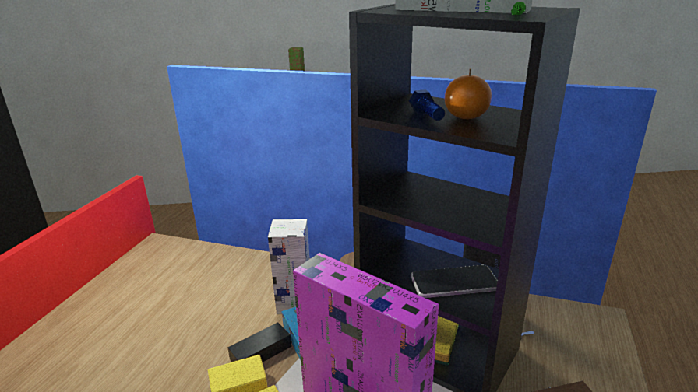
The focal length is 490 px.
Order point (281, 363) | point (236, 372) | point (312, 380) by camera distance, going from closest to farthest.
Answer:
point (312, 380) < point (236, 372) < point (281, 363)

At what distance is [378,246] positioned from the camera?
0.89 m

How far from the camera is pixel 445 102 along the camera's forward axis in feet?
2.30

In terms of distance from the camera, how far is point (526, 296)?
33.36 inches

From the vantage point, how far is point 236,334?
3.197 ft

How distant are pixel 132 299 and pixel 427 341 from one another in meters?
0.76

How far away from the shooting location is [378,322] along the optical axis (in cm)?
58.3

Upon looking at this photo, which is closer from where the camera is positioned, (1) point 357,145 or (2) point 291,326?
(1) point 357,145

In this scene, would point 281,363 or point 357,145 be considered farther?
point 281,363

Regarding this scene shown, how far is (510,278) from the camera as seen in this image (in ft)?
2.32

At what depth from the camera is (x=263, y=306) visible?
3.438 feet

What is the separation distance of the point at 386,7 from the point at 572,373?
70.3 centimetres

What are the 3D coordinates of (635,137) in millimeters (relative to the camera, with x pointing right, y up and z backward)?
(628, 129, -1067)

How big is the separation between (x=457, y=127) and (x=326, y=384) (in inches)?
16.25

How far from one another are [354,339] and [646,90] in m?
0.84

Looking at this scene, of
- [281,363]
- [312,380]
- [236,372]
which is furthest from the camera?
[281,363]

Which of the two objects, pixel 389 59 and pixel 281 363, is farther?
pixel 281 363

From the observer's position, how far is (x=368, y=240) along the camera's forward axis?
33.59 inches

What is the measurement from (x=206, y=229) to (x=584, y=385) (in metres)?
1.17

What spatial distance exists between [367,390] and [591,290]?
2.812ft

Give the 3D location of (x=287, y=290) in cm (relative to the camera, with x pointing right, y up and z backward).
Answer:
(-12.7, -19.4, -99.7)

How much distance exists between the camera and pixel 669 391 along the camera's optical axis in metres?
1.96

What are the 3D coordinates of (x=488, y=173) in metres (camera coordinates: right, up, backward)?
(0.346, 0.057, -1.203)
